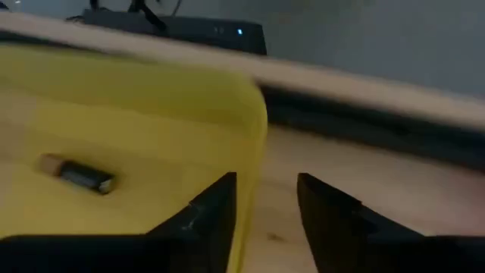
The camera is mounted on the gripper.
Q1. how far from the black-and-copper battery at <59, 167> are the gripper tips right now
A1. 5.5 in

